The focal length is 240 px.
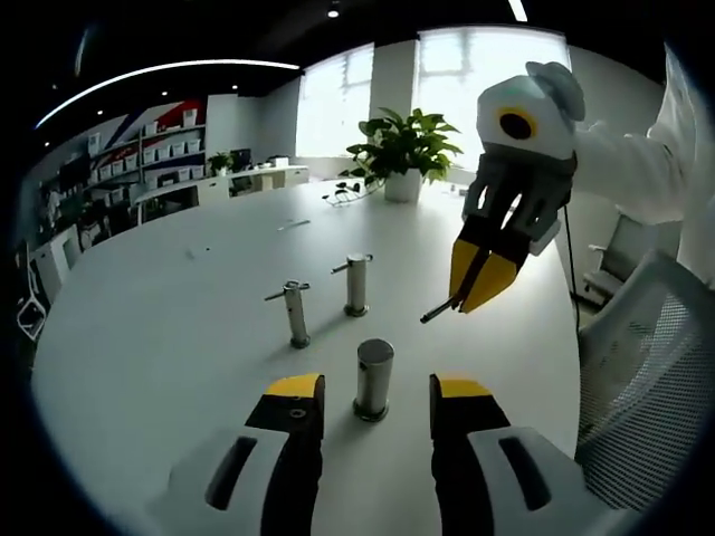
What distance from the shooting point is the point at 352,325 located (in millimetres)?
237

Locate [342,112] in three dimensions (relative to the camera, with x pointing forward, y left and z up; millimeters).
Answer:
(3017, 470, 2481)

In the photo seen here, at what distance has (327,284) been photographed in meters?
0.303

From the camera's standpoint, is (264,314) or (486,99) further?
(264,314)

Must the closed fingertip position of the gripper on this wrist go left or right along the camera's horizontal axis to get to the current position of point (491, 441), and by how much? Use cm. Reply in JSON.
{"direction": "right", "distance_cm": 3.4}

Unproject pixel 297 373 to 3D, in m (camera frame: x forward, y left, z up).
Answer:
(0.175, 0.062, -0.083)

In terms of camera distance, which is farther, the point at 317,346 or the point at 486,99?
the point at 317,346

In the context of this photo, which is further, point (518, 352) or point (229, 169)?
point (229, 169)

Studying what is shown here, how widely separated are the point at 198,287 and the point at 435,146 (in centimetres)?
77.6

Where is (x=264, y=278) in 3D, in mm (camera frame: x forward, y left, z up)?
(305, 151, -8)

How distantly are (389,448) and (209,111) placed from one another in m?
6.118

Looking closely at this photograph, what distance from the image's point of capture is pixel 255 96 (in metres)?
3.976

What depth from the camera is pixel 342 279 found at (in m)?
0.316

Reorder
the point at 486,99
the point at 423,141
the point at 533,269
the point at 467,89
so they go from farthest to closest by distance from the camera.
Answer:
the point at 467,89
the point at 423,141
the point at 533,269
the point at 486,99

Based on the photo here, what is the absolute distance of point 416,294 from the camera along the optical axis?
0.295 m

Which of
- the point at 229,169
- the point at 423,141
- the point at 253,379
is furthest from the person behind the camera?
the point at 229,169

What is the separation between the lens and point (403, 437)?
132mm

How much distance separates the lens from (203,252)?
366 millimetres

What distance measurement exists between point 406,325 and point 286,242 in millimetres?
290

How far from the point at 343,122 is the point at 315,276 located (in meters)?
3.618

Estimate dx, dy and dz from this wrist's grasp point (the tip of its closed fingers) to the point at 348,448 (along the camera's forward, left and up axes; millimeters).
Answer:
(7, 20, -55)

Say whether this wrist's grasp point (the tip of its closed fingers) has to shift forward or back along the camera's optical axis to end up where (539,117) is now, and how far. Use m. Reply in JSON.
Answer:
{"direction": "back", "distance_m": 0.021}

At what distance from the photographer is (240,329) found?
0.694 feet

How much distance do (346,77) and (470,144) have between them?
229.4cm

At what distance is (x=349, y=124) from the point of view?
9.926ft

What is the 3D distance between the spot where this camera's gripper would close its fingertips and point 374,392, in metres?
0.021

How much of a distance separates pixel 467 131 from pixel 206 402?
2.755 m
